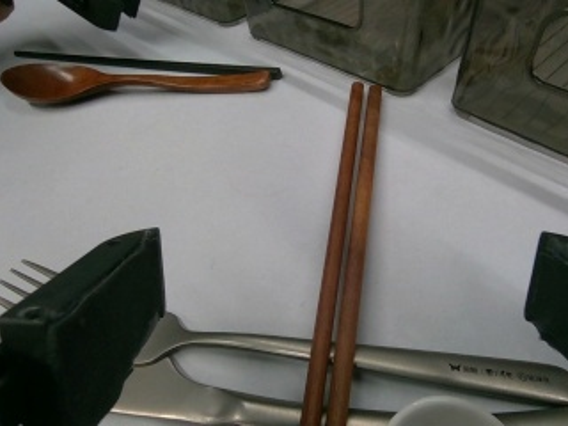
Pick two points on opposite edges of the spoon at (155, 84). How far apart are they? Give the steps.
Real span ≈ 17.8 cm
Opposite edges: (4, 84), (268, 84)
Apparent span = 268 - 4 = 264 px
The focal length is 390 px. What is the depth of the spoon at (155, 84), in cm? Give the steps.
Distance from the camera = focal length * real span / apparent span = 390 * 17.8 / 264 = 26.3 cm
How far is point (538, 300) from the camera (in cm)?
8.1
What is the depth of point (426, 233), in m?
0.16
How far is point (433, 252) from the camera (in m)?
0.16
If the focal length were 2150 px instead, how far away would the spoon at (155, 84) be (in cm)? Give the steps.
Distance from the camera = focal length * real span / apparent span = 2150 * 17.8 / 264 = 145.0 cm
